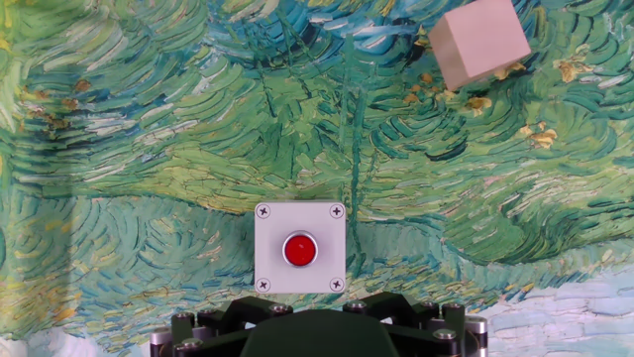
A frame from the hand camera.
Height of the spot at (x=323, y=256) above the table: 0.08 m.
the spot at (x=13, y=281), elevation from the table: 0.04 m.
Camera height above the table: 0.44 m.
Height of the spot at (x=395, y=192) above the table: 0.00 m.
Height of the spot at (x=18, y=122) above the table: 0.03 m.
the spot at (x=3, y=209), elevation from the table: 0.04 m.
